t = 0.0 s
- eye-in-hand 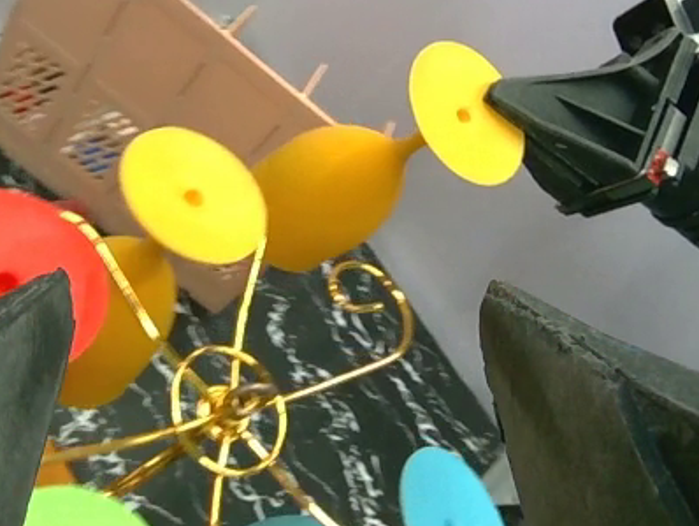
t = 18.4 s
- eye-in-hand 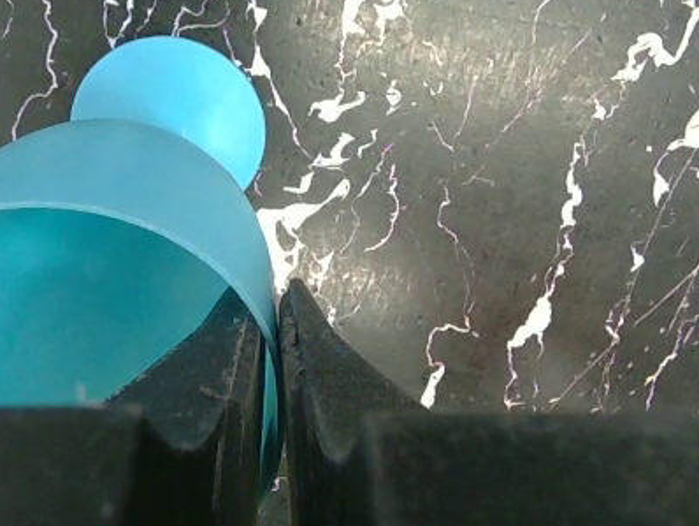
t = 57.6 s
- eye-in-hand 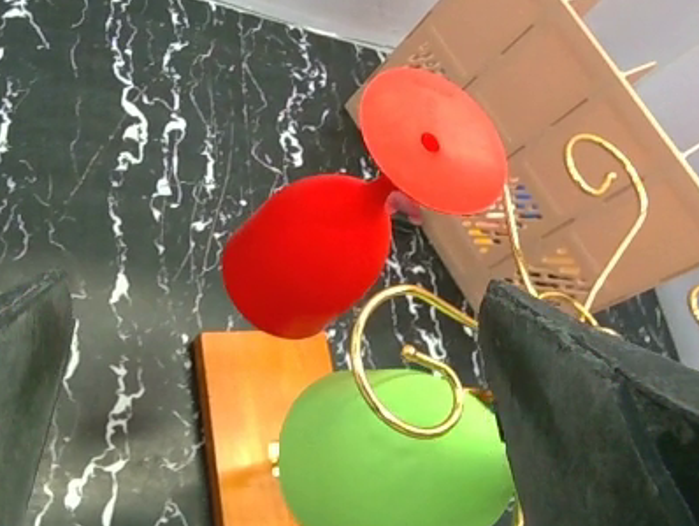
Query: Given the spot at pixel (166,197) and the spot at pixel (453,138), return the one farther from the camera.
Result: The spot at pixel (166,197)
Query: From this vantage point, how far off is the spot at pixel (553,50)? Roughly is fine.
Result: 59 cm
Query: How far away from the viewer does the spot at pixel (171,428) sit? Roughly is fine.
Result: 54 cm
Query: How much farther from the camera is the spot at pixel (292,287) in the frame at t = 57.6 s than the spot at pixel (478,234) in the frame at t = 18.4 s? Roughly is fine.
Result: 6 cm
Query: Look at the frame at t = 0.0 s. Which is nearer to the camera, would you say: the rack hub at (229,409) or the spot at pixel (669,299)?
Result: The rack hub at (229,409)
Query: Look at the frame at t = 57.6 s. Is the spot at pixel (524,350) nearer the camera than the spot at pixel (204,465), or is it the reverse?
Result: The spot at pixel (524,350)
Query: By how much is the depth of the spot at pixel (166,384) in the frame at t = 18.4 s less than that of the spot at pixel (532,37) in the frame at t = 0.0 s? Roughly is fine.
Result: 72 cm
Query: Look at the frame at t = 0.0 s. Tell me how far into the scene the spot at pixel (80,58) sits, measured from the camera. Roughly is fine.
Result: 57 cm
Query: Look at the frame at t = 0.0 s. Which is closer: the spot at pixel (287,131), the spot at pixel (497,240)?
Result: The spot at pixel (287,131)
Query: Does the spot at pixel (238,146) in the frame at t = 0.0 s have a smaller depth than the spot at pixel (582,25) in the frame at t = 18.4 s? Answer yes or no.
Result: No
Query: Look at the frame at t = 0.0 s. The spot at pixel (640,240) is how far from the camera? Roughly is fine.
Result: 81 cm
